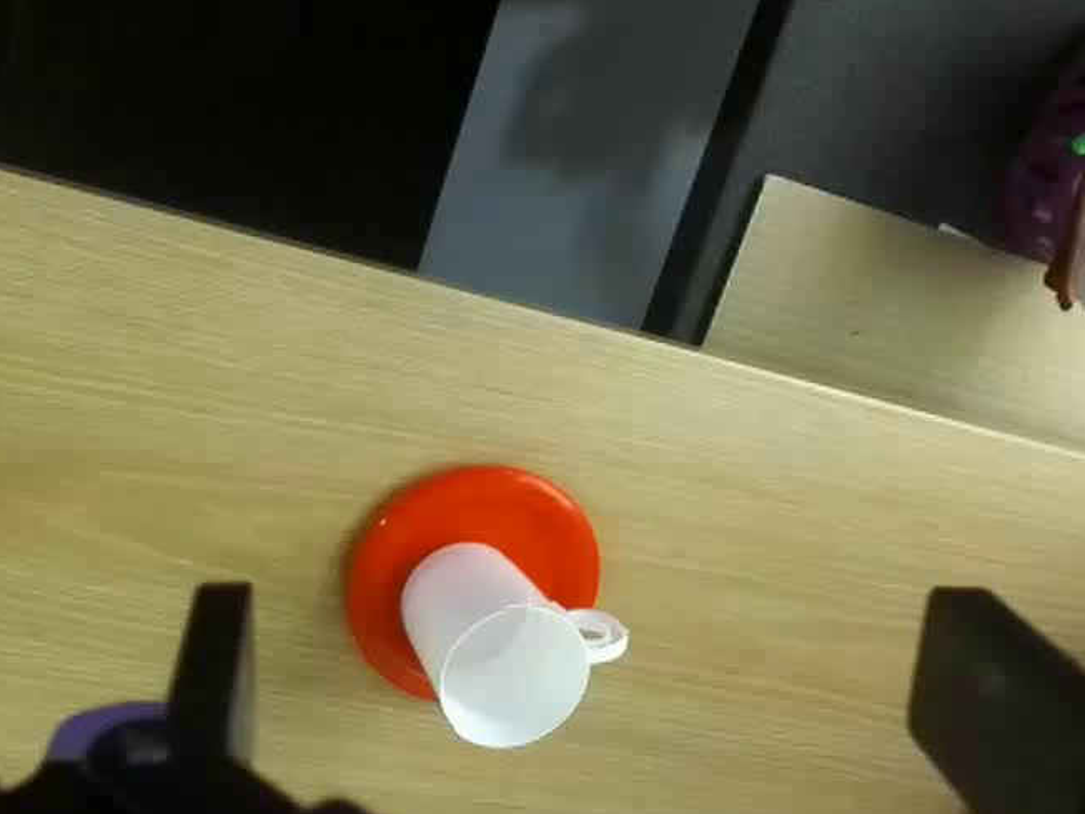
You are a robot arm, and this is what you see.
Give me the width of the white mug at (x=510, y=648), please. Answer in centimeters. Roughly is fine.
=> 10cm
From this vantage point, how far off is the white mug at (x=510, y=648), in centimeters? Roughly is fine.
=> 55cm
